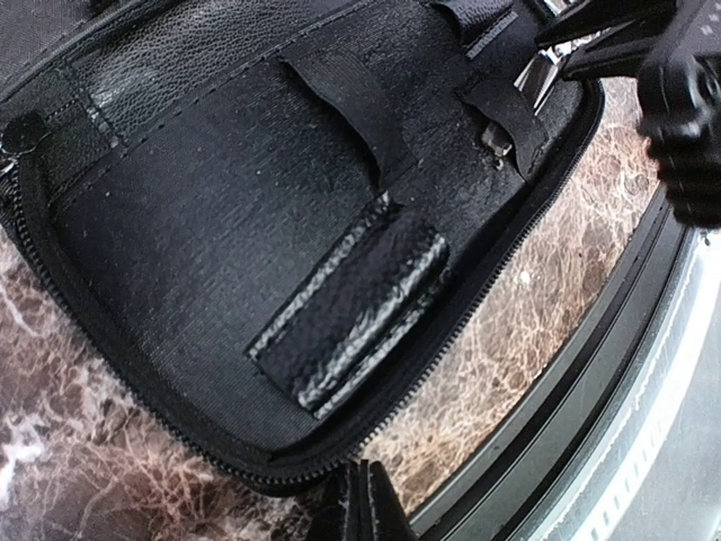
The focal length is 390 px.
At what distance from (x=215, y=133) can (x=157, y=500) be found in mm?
91

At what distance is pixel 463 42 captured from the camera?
0.381ft

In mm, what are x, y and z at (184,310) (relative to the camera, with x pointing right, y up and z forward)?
(-36, -8, 78)

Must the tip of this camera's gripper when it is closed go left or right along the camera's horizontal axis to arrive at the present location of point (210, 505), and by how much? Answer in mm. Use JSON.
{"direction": "left", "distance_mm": 38}

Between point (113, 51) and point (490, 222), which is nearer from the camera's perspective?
point (113, 51)

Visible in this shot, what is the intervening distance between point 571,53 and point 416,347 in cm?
13.3

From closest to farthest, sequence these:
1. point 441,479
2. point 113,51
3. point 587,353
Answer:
1. point 113,51
2. point 441,479
3. point 587,353

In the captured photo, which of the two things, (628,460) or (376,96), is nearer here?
(376,96)

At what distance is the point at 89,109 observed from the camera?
0.069m

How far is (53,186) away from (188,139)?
34 mm

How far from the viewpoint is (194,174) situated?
8.0 centimetres

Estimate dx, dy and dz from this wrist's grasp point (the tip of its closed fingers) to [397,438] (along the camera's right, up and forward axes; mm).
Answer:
(11, 7, 10)

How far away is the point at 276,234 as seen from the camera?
0.286 ft

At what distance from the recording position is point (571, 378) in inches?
5.26

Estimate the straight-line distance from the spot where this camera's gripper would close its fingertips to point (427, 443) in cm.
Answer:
2.5

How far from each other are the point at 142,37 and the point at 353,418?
0.107 metres

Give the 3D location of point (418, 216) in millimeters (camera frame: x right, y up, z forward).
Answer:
(17, 14, 95)

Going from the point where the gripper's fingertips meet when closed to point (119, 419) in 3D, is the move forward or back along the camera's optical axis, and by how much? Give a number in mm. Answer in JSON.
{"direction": "back", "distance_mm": 17}

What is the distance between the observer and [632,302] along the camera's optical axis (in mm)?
157

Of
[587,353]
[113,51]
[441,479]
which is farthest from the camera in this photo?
[587,353]

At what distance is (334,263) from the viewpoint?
3.61 inches

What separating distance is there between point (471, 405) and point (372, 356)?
0.045 meters

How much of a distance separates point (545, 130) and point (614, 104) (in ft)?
0.369

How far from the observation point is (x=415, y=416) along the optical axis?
10.5 centimetres

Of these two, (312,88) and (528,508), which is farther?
(528,508)

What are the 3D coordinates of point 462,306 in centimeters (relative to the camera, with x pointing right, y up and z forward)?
(3.0, -0.9, 10.0)

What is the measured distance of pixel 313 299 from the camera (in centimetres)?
8.8
